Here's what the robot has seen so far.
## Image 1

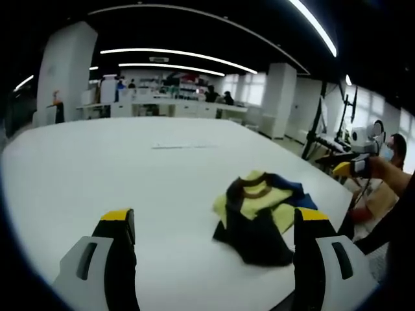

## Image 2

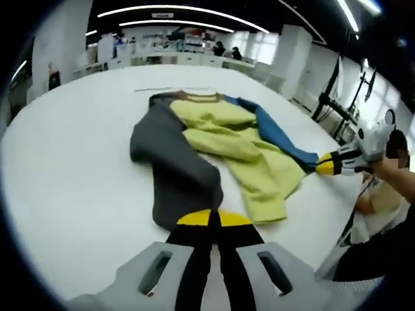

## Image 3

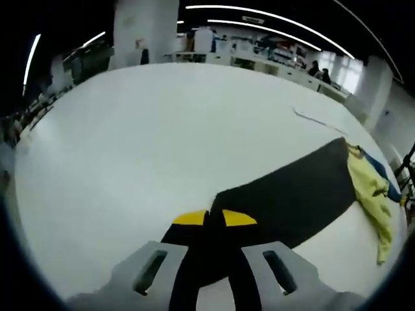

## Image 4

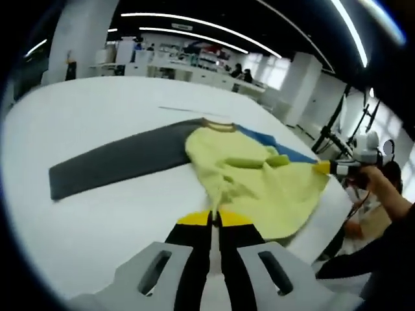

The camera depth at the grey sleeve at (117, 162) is 0.21m.
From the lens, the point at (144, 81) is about 0.71m away.
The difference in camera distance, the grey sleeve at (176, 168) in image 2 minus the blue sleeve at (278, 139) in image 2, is -0.10m.
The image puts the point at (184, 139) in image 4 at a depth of 0.33m.
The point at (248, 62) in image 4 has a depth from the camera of 5.12m.
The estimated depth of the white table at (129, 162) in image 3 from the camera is 0.18m.
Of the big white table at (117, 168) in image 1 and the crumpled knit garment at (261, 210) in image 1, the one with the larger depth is the big white table.
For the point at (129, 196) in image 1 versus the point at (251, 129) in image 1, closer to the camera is the point at (129, 196) in image 1.
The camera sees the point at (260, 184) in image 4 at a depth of 0.26m.
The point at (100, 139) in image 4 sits 0.24m from the camera.
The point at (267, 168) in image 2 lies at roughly 0.19m from the camera.
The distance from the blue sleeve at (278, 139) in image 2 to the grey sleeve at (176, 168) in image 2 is 0.20m.
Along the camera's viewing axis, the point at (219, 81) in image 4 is 2.24m out.
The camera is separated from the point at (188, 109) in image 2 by 0.28m.
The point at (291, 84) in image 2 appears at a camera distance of 3.36m.
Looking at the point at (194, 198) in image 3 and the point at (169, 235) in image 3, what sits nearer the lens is the point at (169, 235) in image 3.
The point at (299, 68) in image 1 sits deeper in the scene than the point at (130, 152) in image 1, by 2.97m.
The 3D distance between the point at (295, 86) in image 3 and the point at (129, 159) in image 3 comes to 0.90m.
